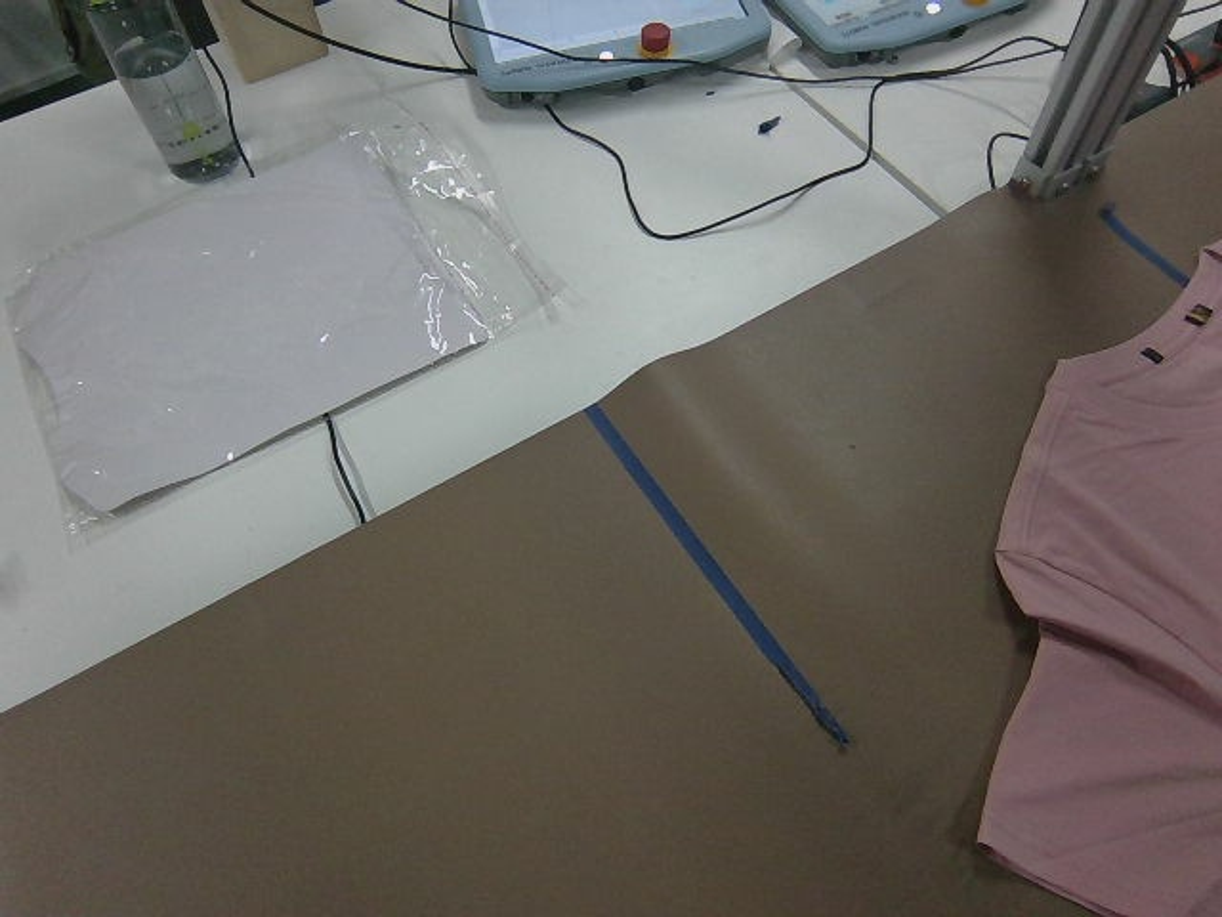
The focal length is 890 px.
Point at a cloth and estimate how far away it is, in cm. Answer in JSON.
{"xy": [1104, 788], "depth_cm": 43.9}
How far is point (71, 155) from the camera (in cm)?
86.9
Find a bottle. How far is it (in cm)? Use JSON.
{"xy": [142, 37], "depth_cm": 73.8}
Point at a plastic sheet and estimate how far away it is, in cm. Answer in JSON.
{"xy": [210, 325], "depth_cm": 74.1}
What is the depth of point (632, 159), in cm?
84.6
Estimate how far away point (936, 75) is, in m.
0.898
